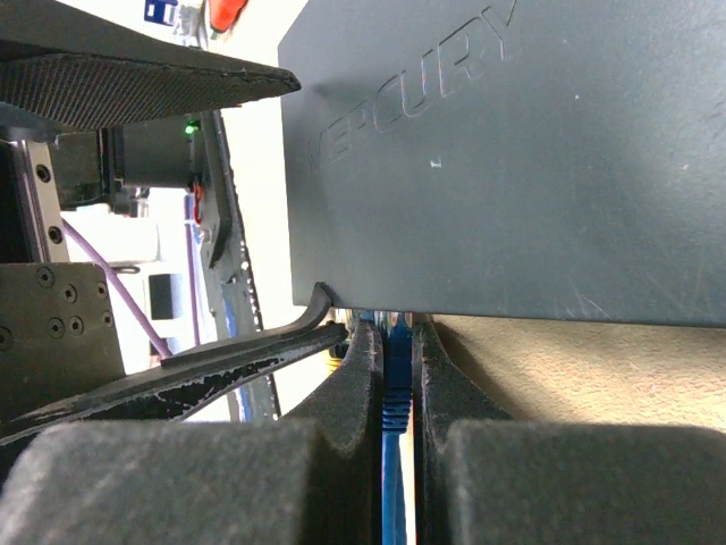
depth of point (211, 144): 41 centimetres
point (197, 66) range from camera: 13 centimetres
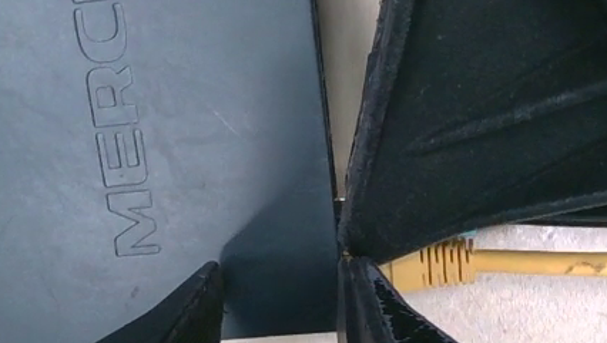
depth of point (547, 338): 18 centimetres
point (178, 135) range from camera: 15 centimetres
